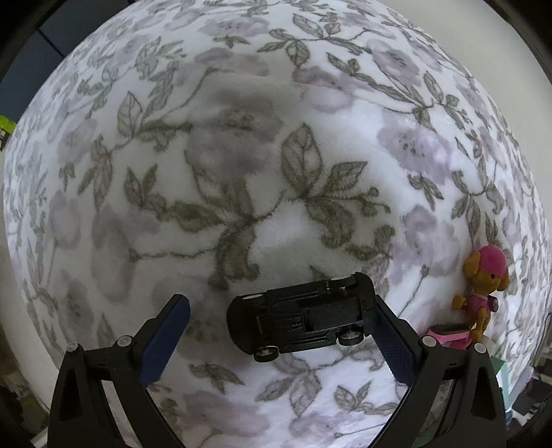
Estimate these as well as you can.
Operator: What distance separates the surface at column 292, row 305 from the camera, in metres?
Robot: 0.09 metres
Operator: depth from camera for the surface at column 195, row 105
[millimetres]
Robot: 122 millimetres
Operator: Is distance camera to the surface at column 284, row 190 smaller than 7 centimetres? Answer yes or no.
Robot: No
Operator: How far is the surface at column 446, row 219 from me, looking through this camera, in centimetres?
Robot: 13 centimetres
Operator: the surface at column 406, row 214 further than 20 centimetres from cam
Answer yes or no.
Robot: No
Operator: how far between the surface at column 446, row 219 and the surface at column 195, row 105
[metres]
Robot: 0.21 metres
